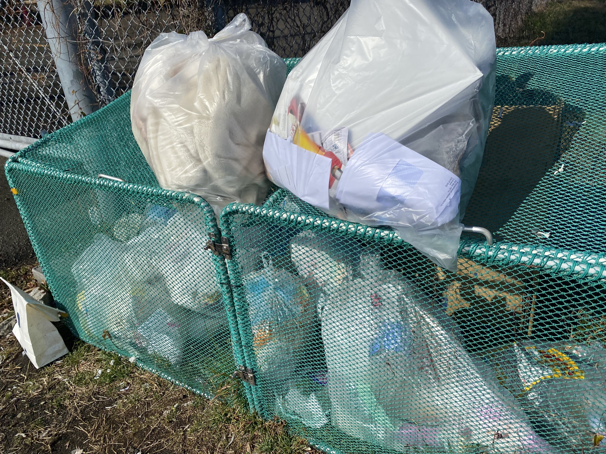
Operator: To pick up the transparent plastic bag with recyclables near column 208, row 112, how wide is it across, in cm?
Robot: About 35.4 cm.
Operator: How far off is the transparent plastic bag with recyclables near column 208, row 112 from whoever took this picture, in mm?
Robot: 1410 mm from the camera.
